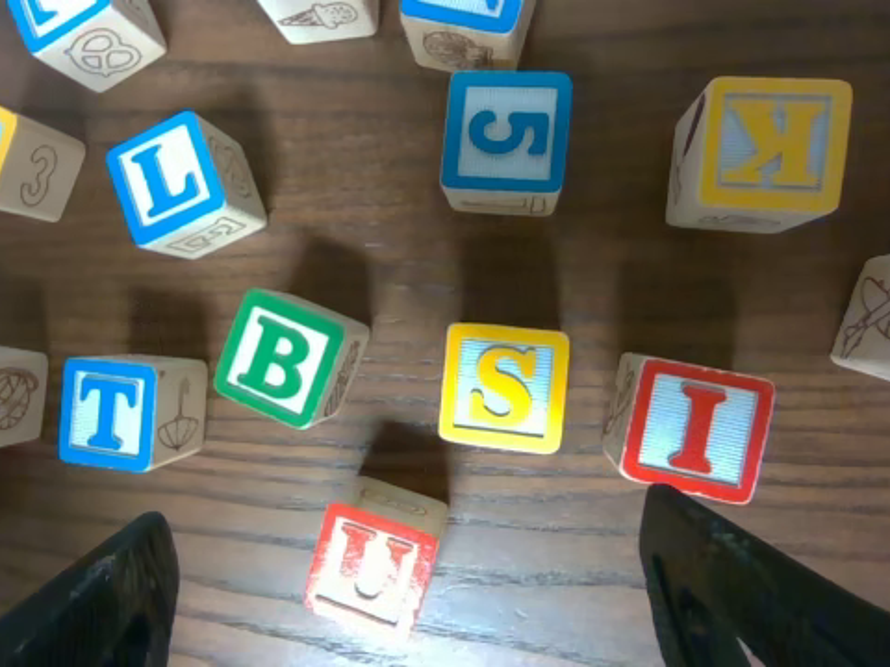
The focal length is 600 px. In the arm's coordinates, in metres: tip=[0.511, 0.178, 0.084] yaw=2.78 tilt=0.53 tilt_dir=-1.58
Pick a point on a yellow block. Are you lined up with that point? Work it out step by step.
Yellow block: pixel (503, 391)
Going straight down, the gripper lands at: (447, 464)
Error right in the image ~ 0.017 m
Error up in the image ~ 0.023 m
Image right, in the arm's axes = (cos(yaw), sin(yaw)) = (cos(2.78), sin(2.78)) = (-0.935, 0.354)
Image up, in the arm's axes = (-sin(yaw), cos(yaw)) = (-0.354, -0.935)
Move = error right * image right + error up * image up = 0.017 * (-0.935, 0.354) + 0.023 * (-0.354, -0.935) = (-0.024, -0.015) m
New position = tip + move = (0.511, 0.178) + (-0.024, -0.015) = (0.487, 0.163) m
Distance to move = sqrt((-0.024)**2 + (-0.015)**2) = 0.028 m
Lined up (within 0.02 m)? 0.028 >= 0.02, so no
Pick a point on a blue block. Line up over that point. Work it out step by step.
Blue block: pixel (108, 386)
Going straight down, the gripper lands at: (447, 464)
Error right in the image ~ -0.093 m
Error up in the image ~ 0.023 m
Image right, in the arm's axes = (cos(yaw), sin(yaw)) = (cos(2.78), sin(2.78)) = (-0.935, 0.354)
Image up, in the arm's axes = (-sin(yaw), cos(yaw)) = (-0.354, -0.935)
Move = error right * image right + error up * image up = -0.093 * (-0.935, 0.354) + 0.023 * (-0.354, -0.935) = (0.079, -0.054) m
New position = tip + move = (0.511, 0.178) + (0.079, -0.054) = (0.590, 0.124) m
Distance to move = sqrt(0.079**2 + (-0.054)**2) = 0.096 m
Already lined up (within 0.02 m)? 0.096 >= 0.02, so no
